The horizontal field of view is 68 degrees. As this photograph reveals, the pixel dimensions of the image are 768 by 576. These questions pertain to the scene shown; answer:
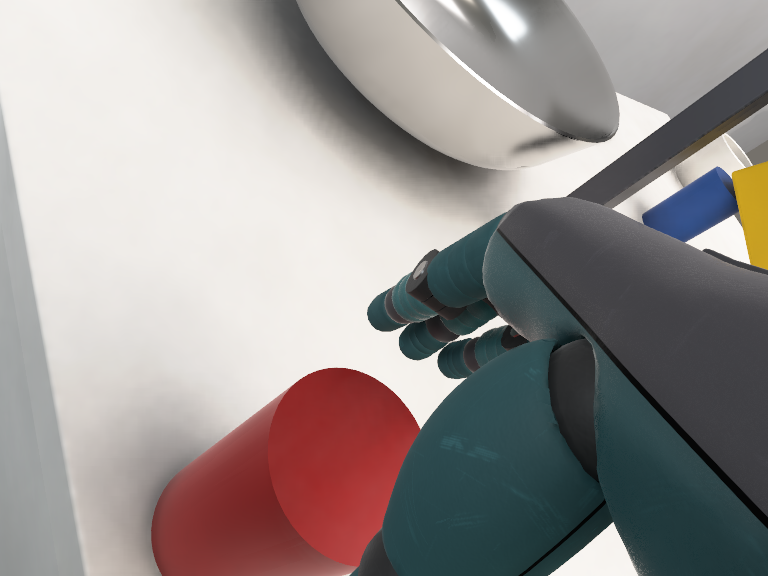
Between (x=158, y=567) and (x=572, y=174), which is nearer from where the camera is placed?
(x=158, y=567)

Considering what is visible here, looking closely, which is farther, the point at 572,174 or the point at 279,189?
the point at 572,174

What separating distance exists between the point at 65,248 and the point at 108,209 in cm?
3.2

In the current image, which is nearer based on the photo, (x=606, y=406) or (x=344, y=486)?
(x=606, y=406)

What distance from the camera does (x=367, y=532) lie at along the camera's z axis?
0.540ft

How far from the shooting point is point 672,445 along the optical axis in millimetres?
60

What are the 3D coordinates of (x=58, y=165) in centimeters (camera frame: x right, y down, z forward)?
(-15.7, -5.9, 27.6)

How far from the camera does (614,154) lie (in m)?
0.80

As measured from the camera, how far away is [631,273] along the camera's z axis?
0.08m

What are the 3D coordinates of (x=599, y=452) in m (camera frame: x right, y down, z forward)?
(0.027, 0.021, 0.072)

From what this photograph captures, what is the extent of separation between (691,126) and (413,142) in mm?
209

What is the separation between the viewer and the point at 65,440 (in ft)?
0.72

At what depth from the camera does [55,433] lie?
0.23 meters

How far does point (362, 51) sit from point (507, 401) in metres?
0.34

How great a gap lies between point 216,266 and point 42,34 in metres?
0.16

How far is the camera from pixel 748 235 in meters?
0.65

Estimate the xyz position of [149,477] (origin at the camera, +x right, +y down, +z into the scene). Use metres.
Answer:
(-0.095, 0.077, 0.232)

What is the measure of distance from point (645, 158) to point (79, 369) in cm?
38.4

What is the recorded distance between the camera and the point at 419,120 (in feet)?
1.31

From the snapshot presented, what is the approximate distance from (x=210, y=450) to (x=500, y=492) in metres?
0.15

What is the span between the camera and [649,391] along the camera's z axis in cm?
6.5

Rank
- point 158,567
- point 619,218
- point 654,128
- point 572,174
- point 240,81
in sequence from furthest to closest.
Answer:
point 654,128
point 572,174
point 240,81
point 158,567
point 619,218

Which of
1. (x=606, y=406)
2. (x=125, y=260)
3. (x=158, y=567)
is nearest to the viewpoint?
(x=606, y=406)
